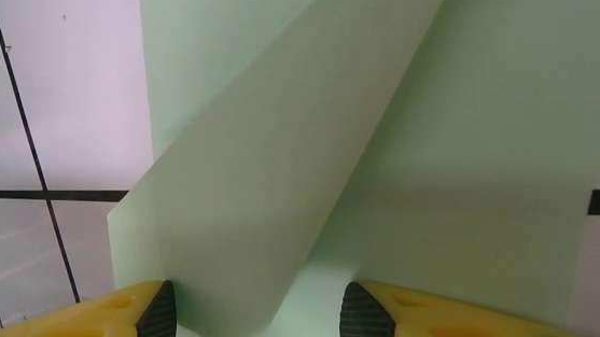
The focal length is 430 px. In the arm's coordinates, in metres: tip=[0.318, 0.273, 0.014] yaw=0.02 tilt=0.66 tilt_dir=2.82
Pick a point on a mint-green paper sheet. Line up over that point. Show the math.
Mint-green paper sheet: at (274, 76)
Where the gripper would land: (285, 283)
Offset right in the image ≈ -0.001 m
Offset up in the image ≈ 0.048 m
Image right, in the arm's axes = (cos(yaw), sin(yaw)) = (cos(0.02), sin(0.02)) = (1.000, 0.020)
Image up, in the arm's axes = (-sin(yaw), cos(yaw)) = (-0.020, 1.000)
Move = offset right × image right + offset up × image up = -0.001 × (1.000, 0.020) + 0.048 × (-0.020, 1.000) = (-0.002, 0.048) m
Goal = tip + move = (0.318, 0.273) + (-0.002, 0.048) = (0.316, 0.321) m
Distance to move = √((-0.002)² + 0.048²) = 0.048 m
Lined up before moving (within 0.02 m)? 0.048 ≥ 0.02, so no
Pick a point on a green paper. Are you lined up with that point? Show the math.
Green paper: at (224, 219)
Where the gripper would land: (285, 283)
Offset right in the image ≈ -0.013 m
Offset up in the image ≈ 0.015 m
Image right, in the arm's axes = (cos(yaw), sin(yaw)) = (cos(0.02), sin(0.02)) = (1.000, 0.020)
Image up, in the arm's axes = (-sin(yaw), cos(yaw)) = (-0.020, 1.000)
Move = offset right × image right + offset up × image up = -0.013 × (1.000, 0.020) + 0.015 × (-0.020, 1.000) = (-0.013, 0.015) m
Goal = tip + move = (0.318, 0.273) + (-0.013, 0.015) = (0.305, 0.288) m
Distance to move = √((-0.013)² + 0.015²) = 0.01985 m
Lined up (within 0.02 m)? 0.01985 < 0.02, so yes
